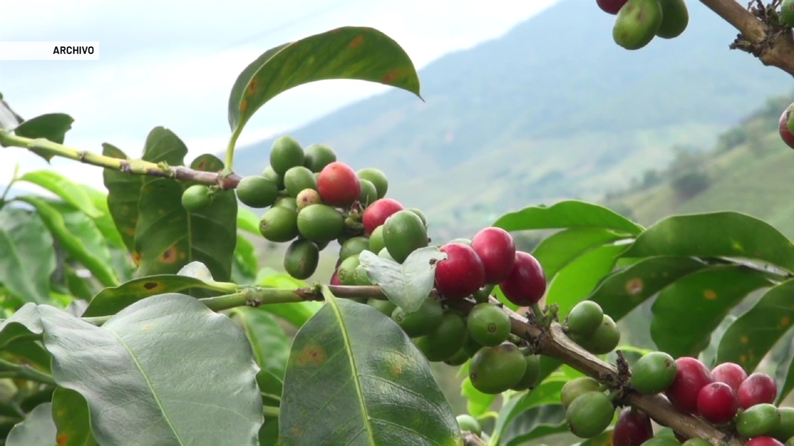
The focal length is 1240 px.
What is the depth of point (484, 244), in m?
0.333
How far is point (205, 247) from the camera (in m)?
0.448
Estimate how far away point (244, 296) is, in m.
0.327
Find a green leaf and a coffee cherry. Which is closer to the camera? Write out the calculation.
Green leaf: at (321, 66), depth ≈ 40.6 cm
Coffee cherry: at (688, 384), depth ≈ 33.0 cm
Depths: 33.0 < 40.6
Closer to the camera: coffee cherry
